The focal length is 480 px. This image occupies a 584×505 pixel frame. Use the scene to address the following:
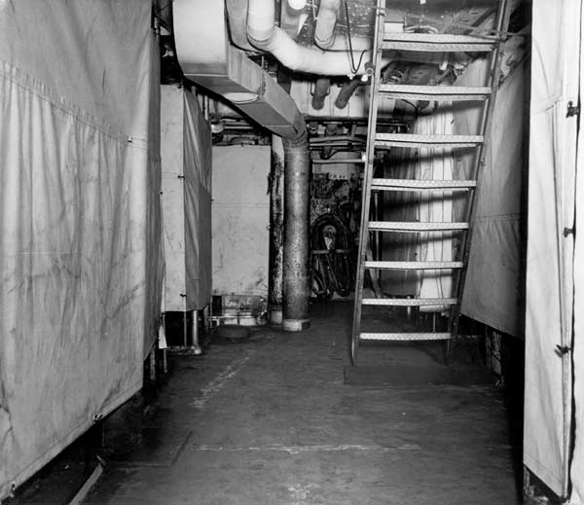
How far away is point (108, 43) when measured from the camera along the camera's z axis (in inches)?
81.4

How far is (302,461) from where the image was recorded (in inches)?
94.2

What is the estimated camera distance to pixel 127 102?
2303 mm

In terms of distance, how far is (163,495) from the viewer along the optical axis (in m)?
2.09

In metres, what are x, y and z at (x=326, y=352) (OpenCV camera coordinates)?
(0.34, 0.98, 4.73)

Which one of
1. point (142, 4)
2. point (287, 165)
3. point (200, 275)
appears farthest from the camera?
point (287, 165)

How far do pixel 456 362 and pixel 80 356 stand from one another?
9.78 ft

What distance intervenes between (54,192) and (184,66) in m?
1.77

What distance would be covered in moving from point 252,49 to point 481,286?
7.83 ft

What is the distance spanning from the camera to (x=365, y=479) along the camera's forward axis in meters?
2.22

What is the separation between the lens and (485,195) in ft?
12.0

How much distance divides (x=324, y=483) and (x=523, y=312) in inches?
65.8

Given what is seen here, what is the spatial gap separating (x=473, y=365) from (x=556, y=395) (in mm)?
2477

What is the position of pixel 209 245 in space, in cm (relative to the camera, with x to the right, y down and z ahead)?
(-92, -8, 541)

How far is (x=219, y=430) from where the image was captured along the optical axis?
2.78 m

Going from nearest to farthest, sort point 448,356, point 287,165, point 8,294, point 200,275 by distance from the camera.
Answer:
point 8,294
point 448,356
point 200,275
point 287,165

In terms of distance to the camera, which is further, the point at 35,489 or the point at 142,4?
the point at 142,4

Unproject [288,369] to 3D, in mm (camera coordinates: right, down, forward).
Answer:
(-29, 1000, 4129)

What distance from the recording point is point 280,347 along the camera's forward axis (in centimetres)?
495

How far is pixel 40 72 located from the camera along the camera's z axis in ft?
4.75

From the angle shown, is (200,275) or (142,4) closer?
(142,4)

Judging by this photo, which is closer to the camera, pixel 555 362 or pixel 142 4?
pixel 555 362

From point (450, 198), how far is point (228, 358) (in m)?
2.48
